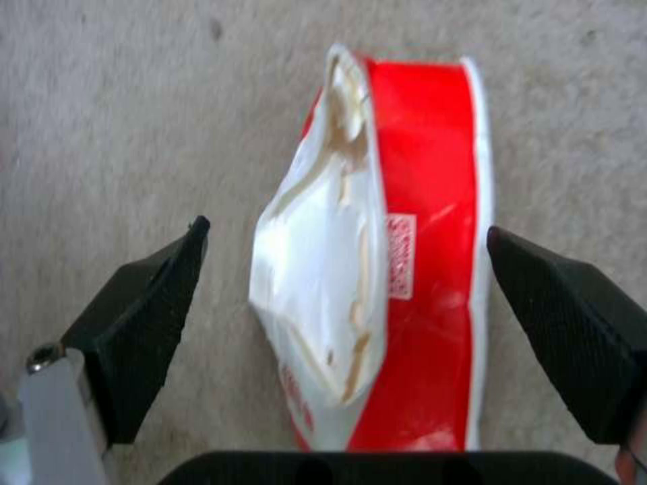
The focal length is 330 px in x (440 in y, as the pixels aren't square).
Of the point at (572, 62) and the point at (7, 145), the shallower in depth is the point at (572, 62).
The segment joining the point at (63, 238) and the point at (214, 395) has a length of 11.2 centimetres.
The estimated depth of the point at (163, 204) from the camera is 18.4 centimetres.
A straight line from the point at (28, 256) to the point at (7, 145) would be 5.6 centimetres long.
